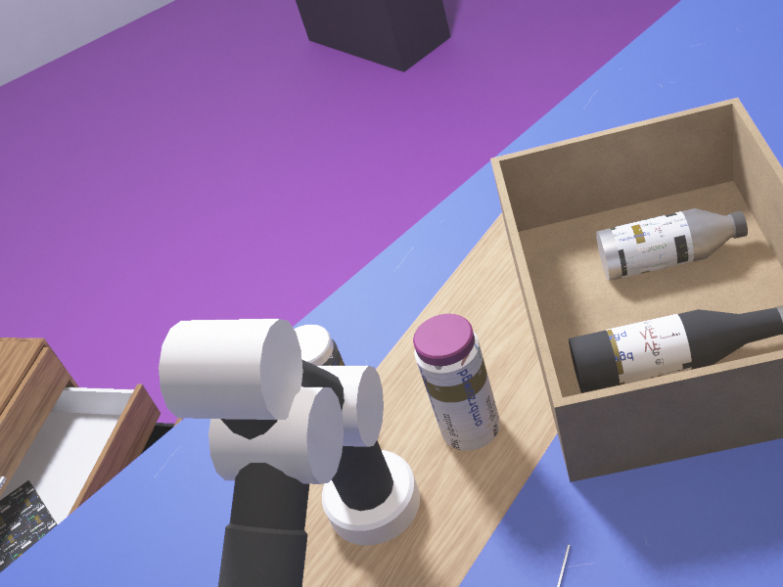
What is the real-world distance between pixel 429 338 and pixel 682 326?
0.877 feet

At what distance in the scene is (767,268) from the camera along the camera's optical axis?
111.0cm

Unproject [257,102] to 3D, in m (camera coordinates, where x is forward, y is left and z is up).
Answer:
(3.489, 0.478, 0.685)

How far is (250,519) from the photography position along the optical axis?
2.359ft

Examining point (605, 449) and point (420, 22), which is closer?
point (605, 449)

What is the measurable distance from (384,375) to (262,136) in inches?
90.69

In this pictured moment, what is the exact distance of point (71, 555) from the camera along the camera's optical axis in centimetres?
106.6

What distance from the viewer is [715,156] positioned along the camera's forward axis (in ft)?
3.940

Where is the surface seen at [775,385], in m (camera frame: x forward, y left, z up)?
(0.898, -0.354, -0.085)

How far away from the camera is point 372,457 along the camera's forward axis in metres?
0.932

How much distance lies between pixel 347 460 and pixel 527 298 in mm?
252

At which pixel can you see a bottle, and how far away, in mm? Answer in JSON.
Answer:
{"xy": [666, 241], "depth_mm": 1109}

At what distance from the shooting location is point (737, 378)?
0.887m

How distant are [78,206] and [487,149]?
1.393 metres

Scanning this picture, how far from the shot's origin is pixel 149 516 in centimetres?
107.8

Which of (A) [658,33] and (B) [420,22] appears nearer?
(A) [658,33]

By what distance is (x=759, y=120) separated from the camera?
1.305m

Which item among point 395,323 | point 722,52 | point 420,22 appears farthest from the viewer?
point 420,22
